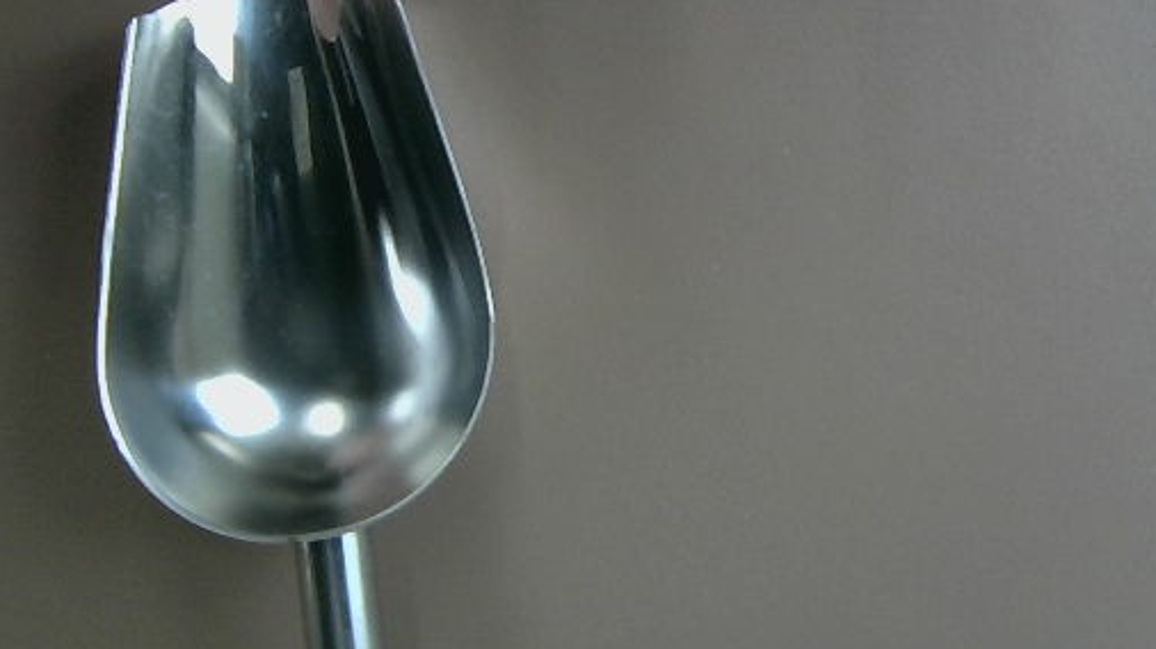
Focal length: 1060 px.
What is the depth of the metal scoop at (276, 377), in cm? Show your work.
Actual span ≈ 9.5 cm
Edge pixels: (99, 377), (487, 377)
Apparent span = 487 - 99 = 388 px
Distance from the camera = focal length × actual span / apparent span = 1060 × 9.5 / 388 = 26.0 cm
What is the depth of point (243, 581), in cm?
30.5
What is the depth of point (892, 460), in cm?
31.7
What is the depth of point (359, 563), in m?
0.268
